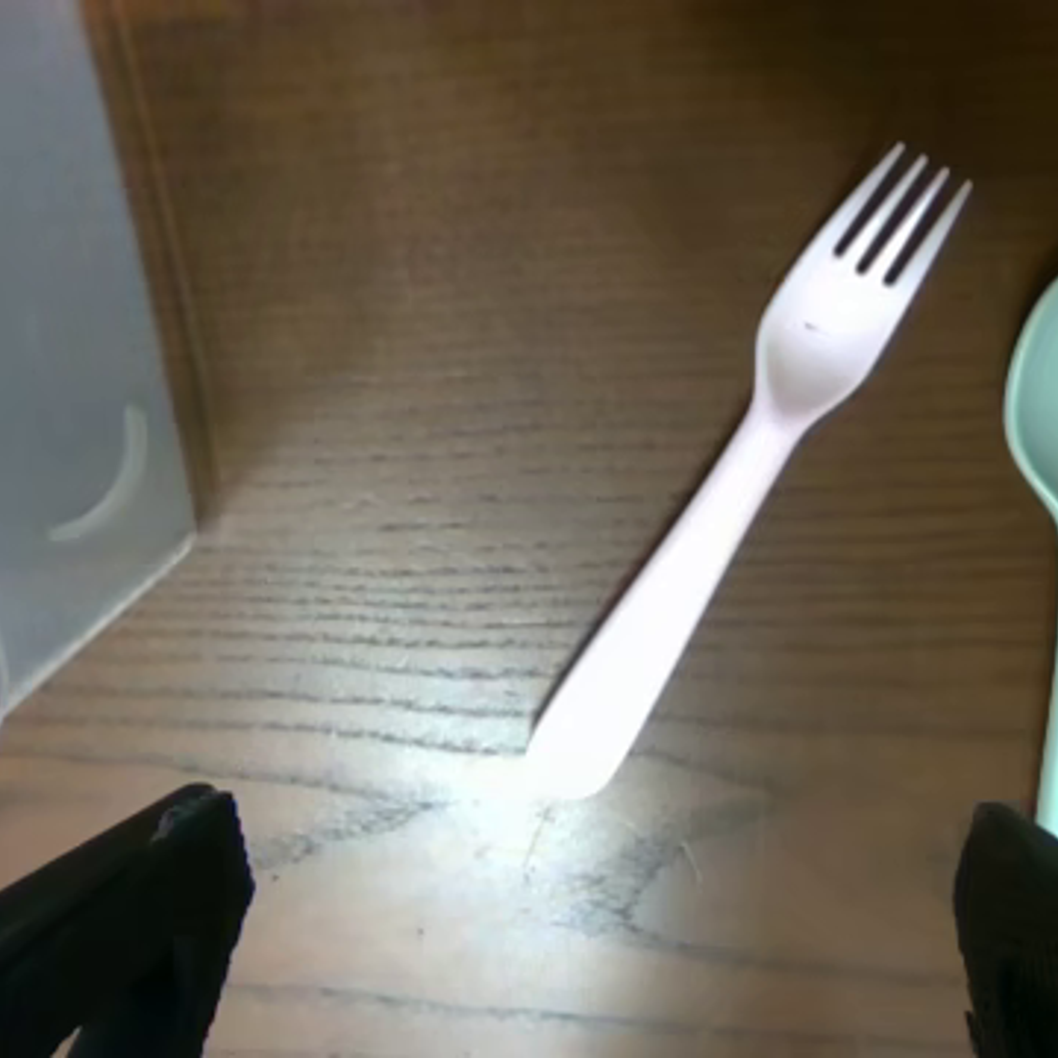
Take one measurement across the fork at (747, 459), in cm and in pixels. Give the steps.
True size ~ 16.6 cm
Endpoints: (551, 794), (923, 160)
Size in pixels = sqrt((923 - 551)**2 + (794 - 160)**2) = 735 px
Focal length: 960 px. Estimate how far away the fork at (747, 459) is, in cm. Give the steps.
Distance = focal length * true size / size in pixels = 960 * 16.6 / 735 = 21.7 cm
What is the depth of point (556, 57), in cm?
19.2
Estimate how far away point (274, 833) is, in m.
0.244
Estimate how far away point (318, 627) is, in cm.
22.8
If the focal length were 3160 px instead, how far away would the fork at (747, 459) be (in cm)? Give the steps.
Distance = focal length * true size / size in pixels = 3160 * 16.6 / 735 = 71.4 cm
